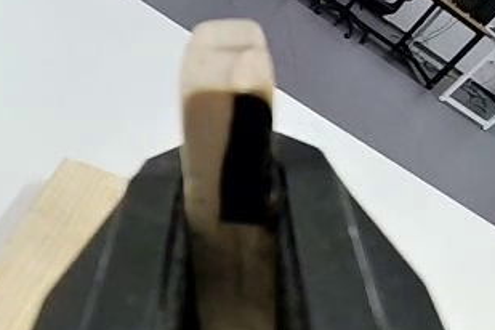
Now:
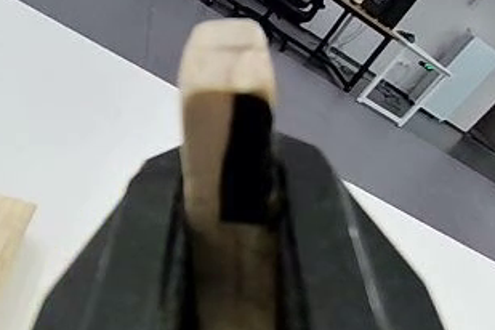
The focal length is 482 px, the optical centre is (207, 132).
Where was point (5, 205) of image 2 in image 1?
[111, 182]
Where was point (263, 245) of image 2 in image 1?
on the gripper
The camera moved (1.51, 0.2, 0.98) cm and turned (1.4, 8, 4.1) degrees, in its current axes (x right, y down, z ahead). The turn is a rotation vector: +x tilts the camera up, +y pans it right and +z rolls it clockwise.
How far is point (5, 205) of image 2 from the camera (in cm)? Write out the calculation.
In image 1: (111, 182)
Lens distortion: small
Corrected for the turn = (111, 182) rotated by (-1.4, -8, -4.1) degrees = (43, 206)
Parallax in x = 43 - 5 = 38 px
Pixels from centre = 43 - 207 = -164 px
Depth = (focal length * move right - pixels from centre * move ahead) / parallax = (482 * 1.51 - (-164) * 0.98) / 38 = (727.82 - (-160.72)) / 38 = 888.54 / 38 = 23.4 cm
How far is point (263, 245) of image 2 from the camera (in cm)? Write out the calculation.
In image 1: it moves with the camera, so can't triangulate
Depth by eye ≈ 7.0 cm
